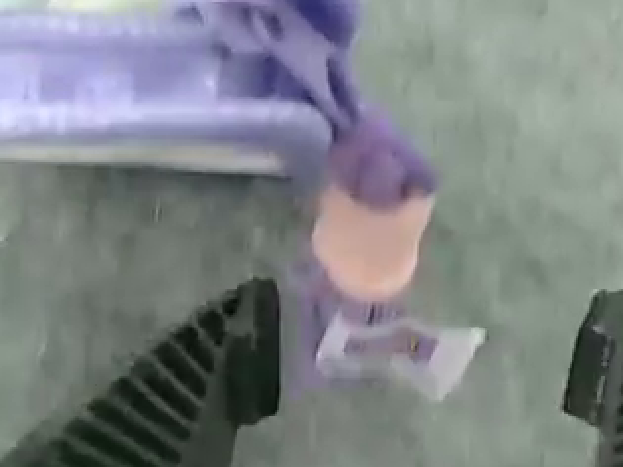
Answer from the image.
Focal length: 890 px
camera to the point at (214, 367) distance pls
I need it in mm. Approx. 117 mm
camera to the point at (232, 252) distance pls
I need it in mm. Approx. 262 mm
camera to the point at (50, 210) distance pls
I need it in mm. Approx. 264 mm
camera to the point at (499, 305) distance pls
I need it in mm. Approx. 257 mm
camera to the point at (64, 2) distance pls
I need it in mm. Approx. 283 mm
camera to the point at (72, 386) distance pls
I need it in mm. Approx. 251 mm
